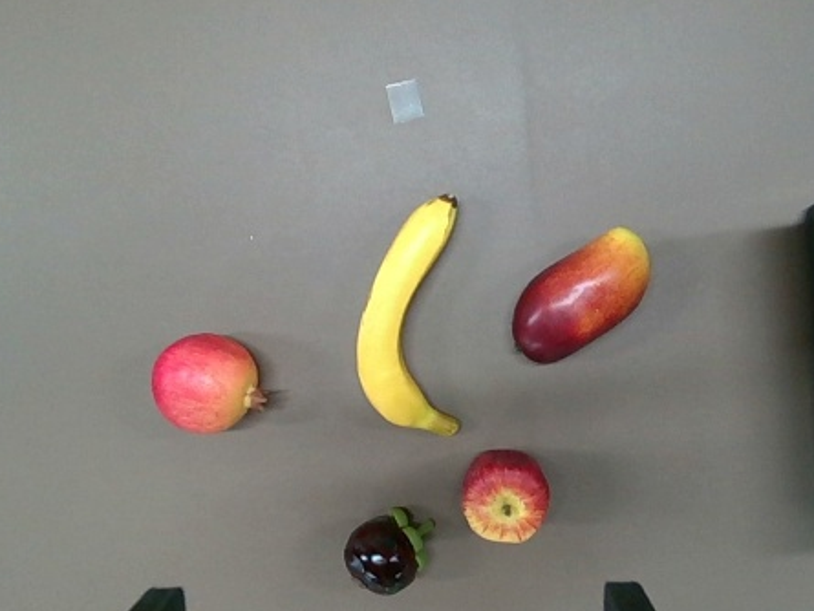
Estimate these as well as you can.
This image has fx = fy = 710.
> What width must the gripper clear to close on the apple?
The apple is roughly 68 millimetres across.
